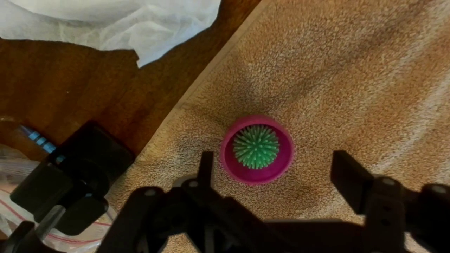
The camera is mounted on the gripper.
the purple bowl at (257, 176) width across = 5.8 centimeters
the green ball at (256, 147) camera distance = 20.4 centimeters
